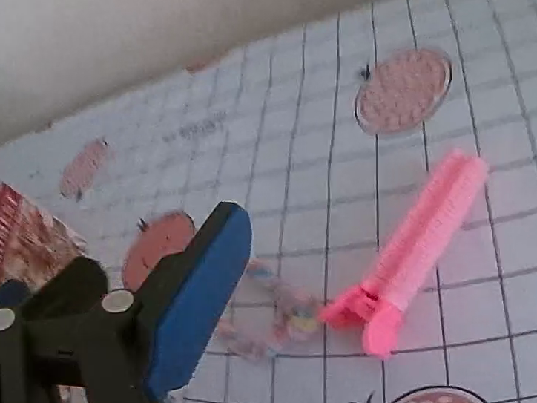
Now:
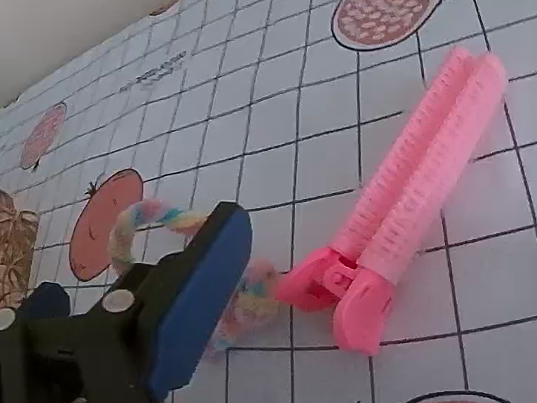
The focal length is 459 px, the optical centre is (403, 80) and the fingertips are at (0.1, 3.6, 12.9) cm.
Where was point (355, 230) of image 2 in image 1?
[377, 275]
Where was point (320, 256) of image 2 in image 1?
[353, 292]
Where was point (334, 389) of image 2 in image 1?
[355, 384]
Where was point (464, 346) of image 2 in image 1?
[447, 356]
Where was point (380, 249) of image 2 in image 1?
[394, 287]
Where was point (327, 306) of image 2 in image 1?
[353, 325]
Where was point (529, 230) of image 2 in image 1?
[495, 280]
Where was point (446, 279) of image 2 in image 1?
[437, 310]
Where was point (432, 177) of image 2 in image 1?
[431, 242]
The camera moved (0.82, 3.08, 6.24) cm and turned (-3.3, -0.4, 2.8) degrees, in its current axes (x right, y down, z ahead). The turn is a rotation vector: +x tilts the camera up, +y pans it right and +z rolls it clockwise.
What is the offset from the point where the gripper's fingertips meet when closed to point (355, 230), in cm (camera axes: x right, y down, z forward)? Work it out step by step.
Same point in image 1: (377, 275)
Lens distortion: significant, but it mostly cancels in the depth
Without the rotation = (377, 275) rotated by (3.3, 0.4, -2.8) degrees = (389, 245)
Parallax in x = 389 - 355 = 34 px
Pixels from centre = 389 - 403 = -14 px
Depth = (focal length · move right - pixels from centre · move ahead) / parallax = (459 · 0.82 - (-14) · 6.24) / 34 = (376.38 - (-87.36)) / 34 = 463.74 / 34 = 13.6 cm
Right of the camera ≈ -1.5 cm
Down from the camera ≈ 4.6 cm
From the fingertips = (right, down, depth) - fingertips = (-1.5, 4.6, 13.6) - (0.1, 3.6, 12.9) = (-1.6, 1.0, 0.7) cm
Would closing now pinch that exact spot? maybe
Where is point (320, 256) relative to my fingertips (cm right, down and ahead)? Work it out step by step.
Same point in image 1: (353, 292)
Lens distortion: significant, but it mostly cancels in the depth
Without the rotation = (353, 292) rotated by (3.3, 0.4, -2.8) degrees = (367, 263)
Parallax in x = 367 - 320 = 47 px
Pixels from centre = 367 - 403 = -36 px
Depth = (focal length · move right - pixels from centre · move ahead) / parallax = (459 · 0.82 - (-36) · 6.24) / 47 = (376.38 - (-224.64)) / 47 = 601.02 / 47 = 12.8 cm
Right of the camera ≈ -2.5 cm
Down from the camera ≈ 5.2 cm
From the fingertips = (right, down, depth) - fingertips = (-2.5, 5.2, 12.8) - (0.1, 3.6, 12.9) = (-2.6, 1.6, -0.1) cm
Would closing now pinch that exact spot? maybe
